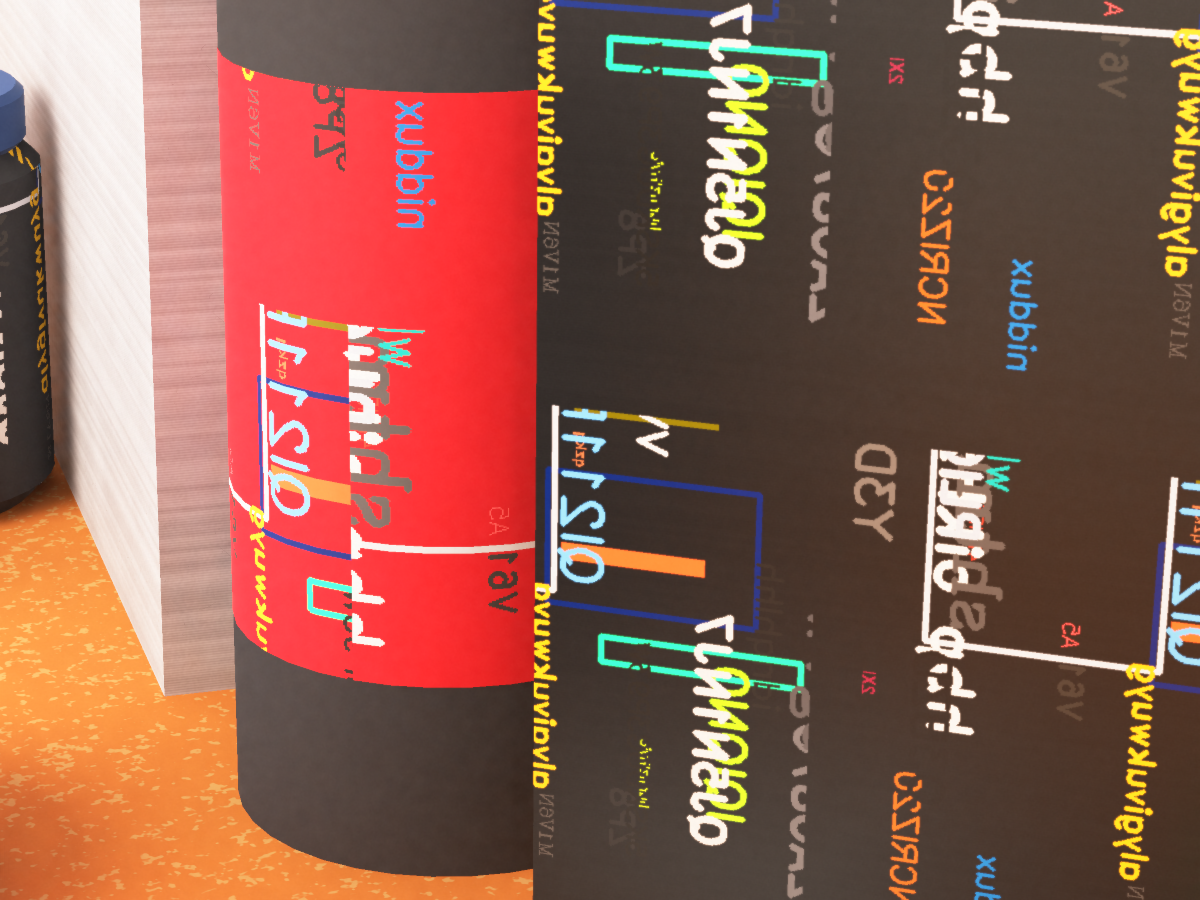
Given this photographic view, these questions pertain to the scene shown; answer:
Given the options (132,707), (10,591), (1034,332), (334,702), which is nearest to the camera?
(1034,332)

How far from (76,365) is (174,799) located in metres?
0.178

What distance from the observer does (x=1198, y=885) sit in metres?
0.434

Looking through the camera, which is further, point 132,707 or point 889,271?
point 132,707

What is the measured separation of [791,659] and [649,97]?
0.085 metres

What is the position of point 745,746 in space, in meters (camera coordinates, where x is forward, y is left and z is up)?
(0.451, -0.022, -0.044)

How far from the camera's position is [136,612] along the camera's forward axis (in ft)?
2.300

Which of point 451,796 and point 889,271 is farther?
point 451,796

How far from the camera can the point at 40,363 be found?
2.555 feet

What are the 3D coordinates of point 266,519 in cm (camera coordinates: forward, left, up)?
(58.2, 6.4, -1.3)

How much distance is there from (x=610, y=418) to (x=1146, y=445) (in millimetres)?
78

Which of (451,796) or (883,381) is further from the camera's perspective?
(451,796)

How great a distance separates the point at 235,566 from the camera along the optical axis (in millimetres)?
601

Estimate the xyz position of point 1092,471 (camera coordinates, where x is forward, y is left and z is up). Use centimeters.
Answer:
(42.1, -6.8, -0.3)

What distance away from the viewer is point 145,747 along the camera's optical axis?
25.38 inches

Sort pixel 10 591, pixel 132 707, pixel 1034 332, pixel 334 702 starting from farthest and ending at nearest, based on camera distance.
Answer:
pixel 10 591 → pixel 132 707 → pixel 334 702 → pixel 1034 332

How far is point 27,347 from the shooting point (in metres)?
0.770

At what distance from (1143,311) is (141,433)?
0.312 meters

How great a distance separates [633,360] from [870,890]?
0.287ft

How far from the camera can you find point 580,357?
0.440 m

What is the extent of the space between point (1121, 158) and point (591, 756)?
12.4 cm

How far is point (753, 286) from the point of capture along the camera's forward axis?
0.428 metres

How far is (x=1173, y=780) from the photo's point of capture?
431 millimetres
